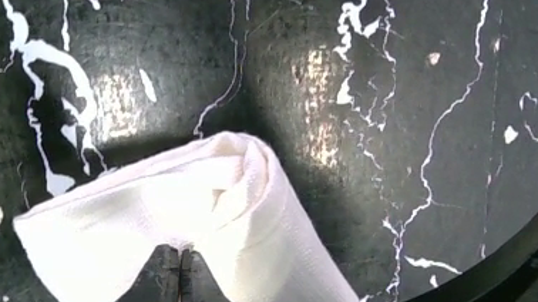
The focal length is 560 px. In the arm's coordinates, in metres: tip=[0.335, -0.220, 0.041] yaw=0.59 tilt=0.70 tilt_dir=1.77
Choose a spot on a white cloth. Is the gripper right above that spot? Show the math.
White cloth: at (215, 194)
Spot straight below the gripper: (169, 246)
Error right in the image ≈ 0.013 m
Error up in the image ≈ 0.016 m
Image right, in the arm's axes = (cos(yaw), sin(yaw)) = (cos(0.59), sin(0.59)) = (0.831, 0.556)
Image up, in the arm's axes = (-sin(yaw), cos(yaw)) = (-0.556, 0.831)
Move = error right × image right + error up × image up = 0.013 × (0.831, 0.556) + 0.016 × (-0.556, 0.831) = (0.002, 0.021) m
Goal = tip + move = (0.335, -0.220) + (0.002, 0.021) = (0.337, -0.199) m
Distance to move = √(0.002² + 0.021²) = 0.021 m
Lined up (within 0.02 m)? 0.021 ≥ 0.02, so no
